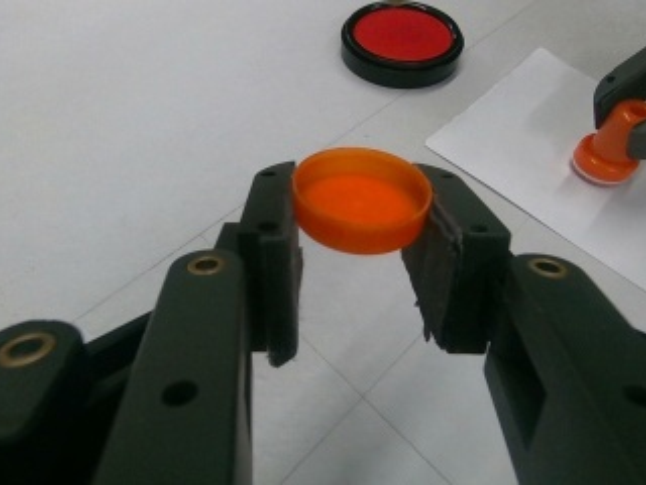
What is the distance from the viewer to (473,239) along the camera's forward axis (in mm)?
80

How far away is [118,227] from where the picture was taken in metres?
0.184

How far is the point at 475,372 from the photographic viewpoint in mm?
151

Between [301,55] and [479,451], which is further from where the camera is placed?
[301,55]

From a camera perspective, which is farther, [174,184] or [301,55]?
[301,55]

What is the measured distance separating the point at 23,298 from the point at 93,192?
53mm

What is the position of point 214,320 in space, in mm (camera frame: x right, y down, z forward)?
(-16, 11, 63)

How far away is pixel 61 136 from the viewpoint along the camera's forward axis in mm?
213

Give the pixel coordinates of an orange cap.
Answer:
[360, 199]

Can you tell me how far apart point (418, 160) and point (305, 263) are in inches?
3.07

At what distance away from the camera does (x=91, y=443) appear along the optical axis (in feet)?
0.203

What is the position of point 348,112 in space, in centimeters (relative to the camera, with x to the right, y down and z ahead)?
(1.3, -6.8, 22.8)

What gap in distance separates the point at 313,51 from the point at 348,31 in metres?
0.023

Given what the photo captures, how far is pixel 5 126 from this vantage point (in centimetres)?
21.7

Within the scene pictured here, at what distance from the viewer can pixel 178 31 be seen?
0.876ft

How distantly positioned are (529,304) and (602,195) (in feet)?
0.534

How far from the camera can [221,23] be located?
0.273 m

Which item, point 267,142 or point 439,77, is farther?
point 439,77
